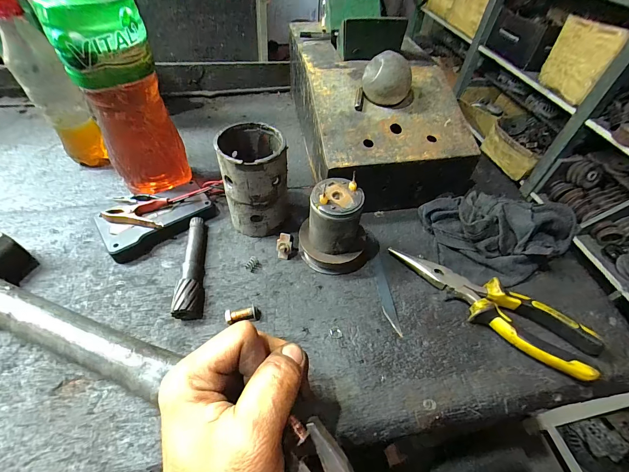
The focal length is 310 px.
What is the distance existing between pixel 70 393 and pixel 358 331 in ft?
0.81

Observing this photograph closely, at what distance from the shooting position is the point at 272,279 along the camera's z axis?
32.3 centimetres

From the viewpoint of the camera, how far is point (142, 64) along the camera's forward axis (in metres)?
0.29

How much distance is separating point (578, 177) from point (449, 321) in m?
1.14

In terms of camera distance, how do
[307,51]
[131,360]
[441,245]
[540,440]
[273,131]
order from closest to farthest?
1. [131,360]
2. [273,131]
3. [441,245]
4. [307,51]
5. [540,440]

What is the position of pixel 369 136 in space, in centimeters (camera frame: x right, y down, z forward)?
(6.3, -11.2, 34.9)

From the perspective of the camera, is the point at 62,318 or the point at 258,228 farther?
the point at 258,228

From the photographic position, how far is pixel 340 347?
280 mm

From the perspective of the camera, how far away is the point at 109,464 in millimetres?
219

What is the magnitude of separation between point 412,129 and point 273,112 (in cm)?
29.0

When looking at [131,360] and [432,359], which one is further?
[432,359]

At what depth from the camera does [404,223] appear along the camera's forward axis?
38.2 centimetres

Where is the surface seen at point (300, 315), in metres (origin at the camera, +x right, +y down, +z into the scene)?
(-0.014, 0.078, 0.300)

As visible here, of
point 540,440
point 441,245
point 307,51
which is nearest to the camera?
point 441,245

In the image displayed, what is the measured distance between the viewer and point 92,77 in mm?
278

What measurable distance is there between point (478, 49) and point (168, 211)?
1620 millimetres

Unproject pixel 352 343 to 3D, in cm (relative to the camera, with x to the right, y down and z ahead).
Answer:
(3.5, 9.9, 28.3)

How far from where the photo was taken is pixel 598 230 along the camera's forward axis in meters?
1.01

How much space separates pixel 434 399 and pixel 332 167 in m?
0.23

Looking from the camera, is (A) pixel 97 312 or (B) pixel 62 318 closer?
(B) pixel 62 318

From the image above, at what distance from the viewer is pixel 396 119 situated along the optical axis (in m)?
0.36

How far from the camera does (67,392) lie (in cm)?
25.1

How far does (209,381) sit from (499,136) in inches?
57.22
